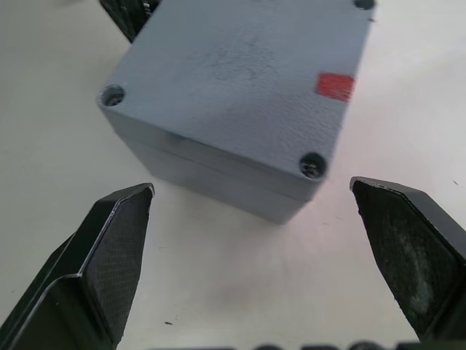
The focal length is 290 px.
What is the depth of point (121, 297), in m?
0.07
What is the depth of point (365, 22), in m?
0.10
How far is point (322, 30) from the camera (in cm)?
9.8
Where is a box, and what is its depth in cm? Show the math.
Position in the image: (240, 95)
Endpoints: (127, 52), (344, 116)
Span in the image = √((344 - 127)² + (116 - 52)²) = 226 px
Actual span ≈ 7.3 cm
Distance = focal length · actual span / span in the image = 290 · 7.3 / 226 = 9.4 cm
